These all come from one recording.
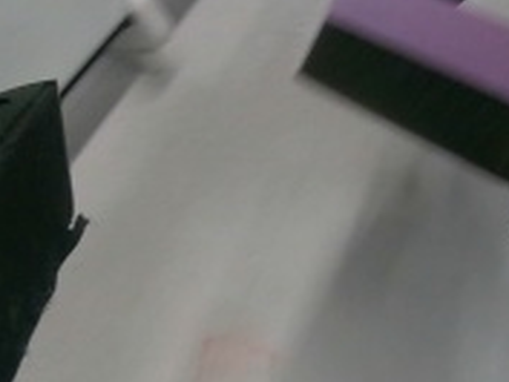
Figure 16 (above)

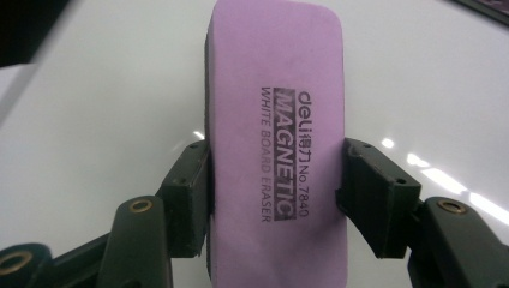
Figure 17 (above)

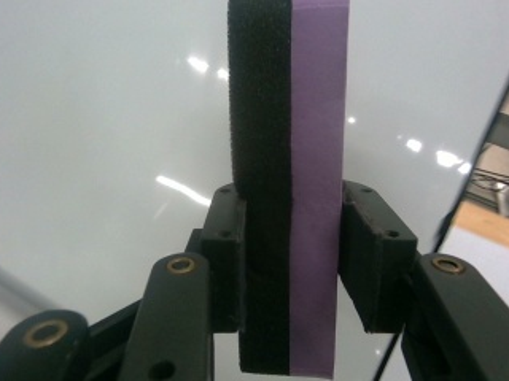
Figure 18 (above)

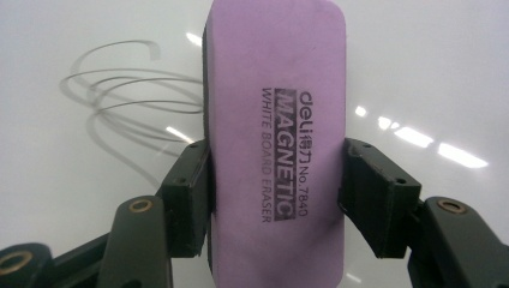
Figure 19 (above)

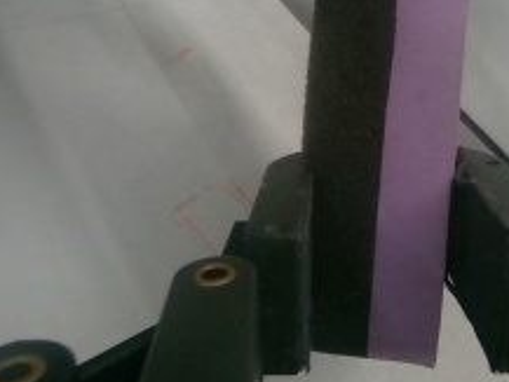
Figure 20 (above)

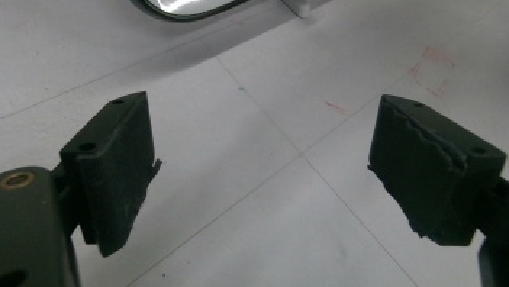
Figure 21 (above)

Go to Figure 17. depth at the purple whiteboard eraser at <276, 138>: 9.0 centimeters
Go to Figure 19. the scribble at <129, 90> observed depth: 14.1 centimeters
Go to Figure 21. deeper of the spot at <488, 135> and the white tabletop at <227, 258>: The spot at <488, 135>
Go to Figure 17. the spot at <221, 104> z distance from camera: 8.7 centimeters
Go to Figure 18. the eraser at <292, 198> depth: 9.1 centimeters
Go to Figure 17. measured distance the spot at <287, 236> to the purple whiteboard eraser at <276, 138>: 3.5 centimeters
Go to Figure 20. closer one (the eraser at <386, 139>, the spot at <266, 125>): The eraser at <386, 139>
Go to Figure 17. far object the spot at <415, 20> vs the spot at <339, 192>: The spot at <415, 20>
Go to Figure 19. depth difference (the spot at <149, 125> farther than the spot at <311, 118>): 5.1 centimeters
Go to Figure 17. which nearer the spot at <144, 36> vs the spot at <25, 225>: The spot at <25, 225>
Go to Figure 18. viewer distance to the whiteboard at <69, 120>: 22.7 centimeters
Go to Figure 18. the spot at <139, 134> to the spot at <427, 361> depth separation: 14.8 centimeters
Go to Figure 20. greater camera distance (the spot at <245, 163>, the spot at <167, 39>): The spot at <167, 39>
